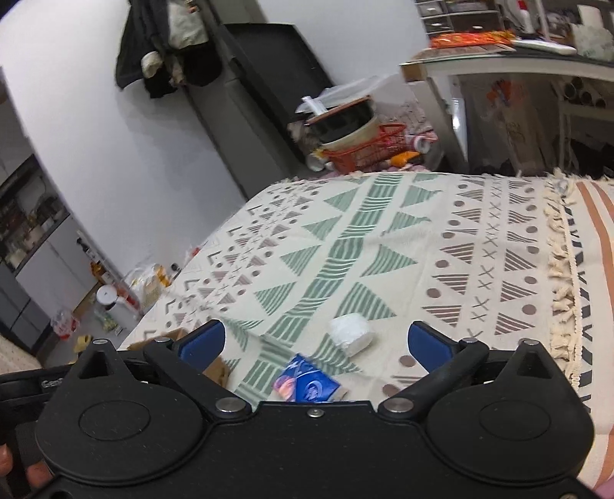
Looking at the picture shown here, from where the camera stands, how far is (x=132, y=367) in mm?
73

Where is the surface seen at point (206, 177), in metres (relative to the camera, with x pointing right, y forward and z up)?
(-0.650, 1.597, 0.454)

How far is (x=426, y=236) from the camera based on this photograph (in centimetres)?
38.3

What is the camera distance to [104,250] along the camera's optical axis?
1.168 metres

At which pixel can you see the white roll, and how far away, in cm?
[352, 333], 29.3 cm

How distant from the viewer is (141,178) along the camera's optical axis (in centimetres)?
128.2

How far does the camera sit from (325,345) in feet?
1.057

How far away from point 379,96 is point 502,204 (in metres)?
0.462

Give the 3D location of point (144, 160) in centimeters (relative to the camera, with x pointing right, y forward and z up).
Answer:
(-90.9, 127.4, 49.4)

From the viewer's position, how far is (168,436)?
0.137 feet

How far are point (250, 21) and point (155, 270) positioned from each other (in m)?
1.219

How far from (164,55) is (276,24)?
582 mm

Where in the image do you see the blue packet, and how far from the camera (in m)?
(307, 384), 0.270 m

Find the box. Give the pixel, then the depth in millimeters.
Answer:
(217, 370), 332 millimeters

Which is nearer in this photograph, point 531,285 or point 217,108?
point 531,285

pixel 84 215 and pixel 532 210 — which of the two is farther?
pixel 84 215

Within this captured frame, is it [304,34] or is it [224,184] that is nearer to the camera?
[304,34]

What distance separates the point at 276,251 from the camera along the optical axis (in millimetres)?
531

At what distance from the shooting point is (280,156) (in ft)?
2.719

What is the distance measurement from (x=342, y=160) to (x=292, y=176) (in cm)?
24.8
